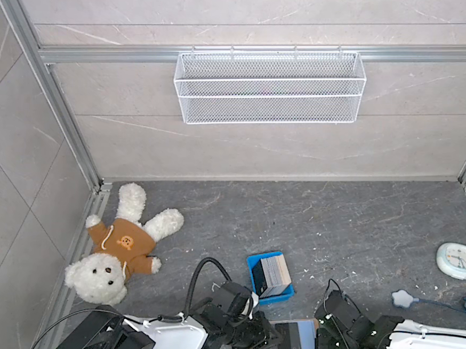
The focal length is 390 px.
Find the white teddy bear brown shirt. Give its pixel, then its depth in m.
(122, 245), 0.974 m
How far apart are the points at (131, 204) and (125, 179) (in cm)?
26.2
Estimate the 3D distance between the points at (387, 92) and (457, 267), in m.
0.493
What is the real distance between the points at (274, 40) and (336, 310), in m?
0.637
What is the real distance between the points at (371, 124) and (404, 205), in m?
0.266
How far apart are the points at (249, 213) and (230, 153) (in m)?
0.198
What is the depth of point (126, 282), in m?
0.984
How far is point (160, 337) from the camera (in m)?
0.538
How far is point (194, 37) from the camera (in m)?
0.918
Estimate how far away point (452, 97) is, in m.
1.050
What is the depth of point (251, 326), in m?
0.809
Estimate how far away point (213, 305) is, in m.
0.740
